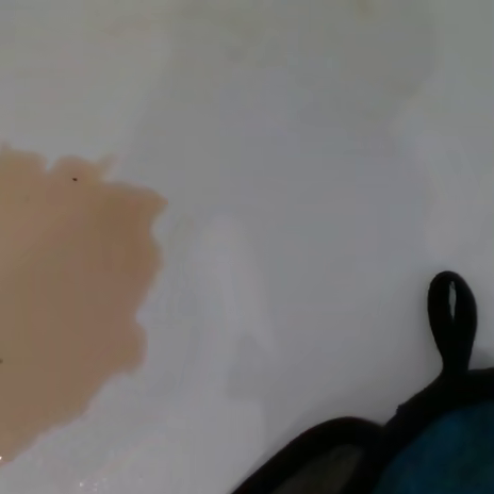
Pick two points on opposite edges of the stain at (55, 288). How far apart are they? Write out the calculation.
Real size ≈ 9.4 cm
Opposite edges: (55, 163), (55, 426)
Apparent size = 426 − 163 = 263 px
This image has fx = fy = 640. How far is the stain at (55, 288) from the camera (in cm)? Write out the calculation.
Distance from the camera = focal length × real size / apparent size = 640 × 9.4 / 263 = 22.9 cm
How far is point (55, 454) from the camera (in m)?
0.220
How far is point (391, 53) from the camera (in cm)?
25.2
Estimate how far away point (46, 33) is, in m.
0.246
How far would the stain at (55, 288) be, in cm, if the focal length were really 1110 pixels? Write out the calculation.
Distance from the camera = focal length × real size / apparent size = 1110 × 9.4 / 263 = 39.7 cm
